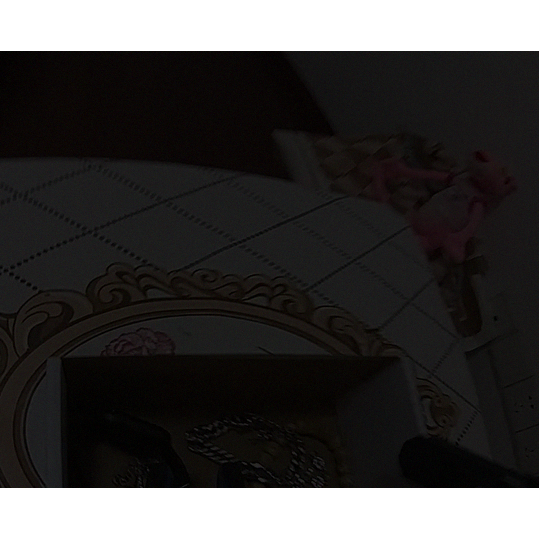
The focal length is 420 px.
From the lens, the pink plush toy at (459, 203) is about 74.3 centimetres away.
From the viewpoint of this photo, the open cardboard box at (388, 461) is 20.8 centimetres away.
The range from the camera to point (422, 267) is 39.8 centimetres.
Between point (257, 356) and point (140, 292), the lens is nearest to point (257, 356).
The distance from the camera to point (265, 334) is 27.1 centimetres.
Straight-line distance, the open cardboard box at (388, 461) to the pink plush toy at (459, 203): 65.8 centimetres.
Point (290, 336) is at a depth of 27.9 centimetres.
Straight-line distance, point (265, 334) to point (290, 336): 1.8 centimetres.
